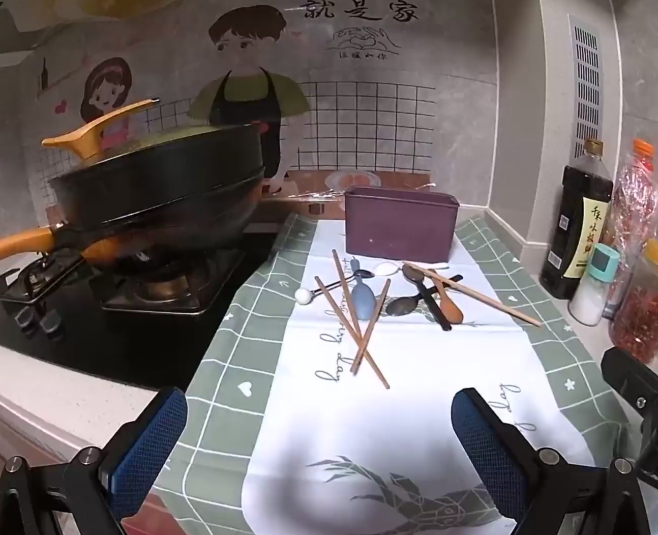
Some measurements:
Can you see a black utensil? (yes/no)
Yes.
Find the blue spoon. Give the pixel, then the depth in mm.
(364, 300), 392 millimeters
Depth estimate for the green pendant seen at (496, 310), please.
I'd need a view that shows the green pendant, and this one doesn't.
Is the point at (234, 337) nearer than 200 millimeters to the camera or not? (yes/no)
No.
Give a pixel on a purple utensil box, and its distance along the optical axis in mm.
(401, 229), 500 millimeters
